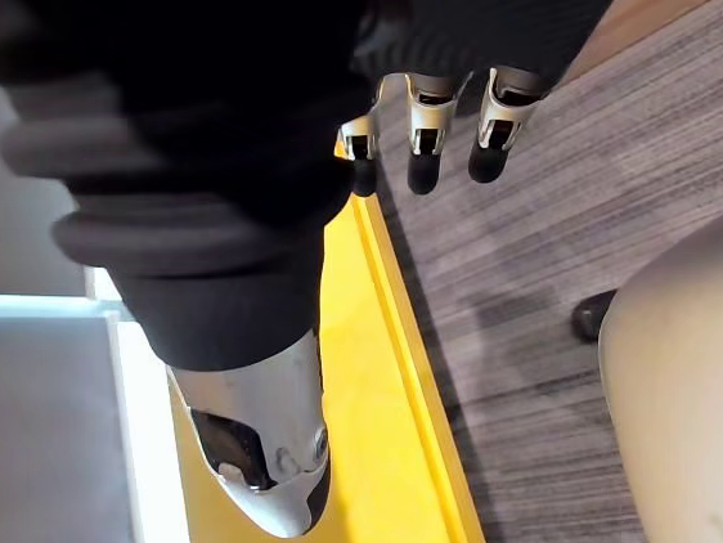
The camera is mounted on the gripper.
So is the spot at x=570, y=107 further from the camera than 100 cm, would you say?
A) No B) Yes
A

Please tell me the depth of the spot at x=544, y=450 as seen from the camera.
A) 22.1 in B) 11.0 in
A

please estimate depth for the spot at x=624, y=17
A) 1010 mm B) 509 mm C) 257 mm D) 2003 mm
B

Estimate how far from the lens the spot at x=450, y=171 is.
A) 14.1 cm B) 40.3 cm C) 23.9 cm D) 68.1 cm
D

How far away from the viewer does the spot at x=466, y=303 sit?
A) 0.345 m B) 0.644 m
B

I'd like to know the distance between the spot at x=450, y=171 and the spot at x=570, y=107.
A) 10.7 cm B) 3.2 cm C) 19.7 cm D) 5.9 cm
C

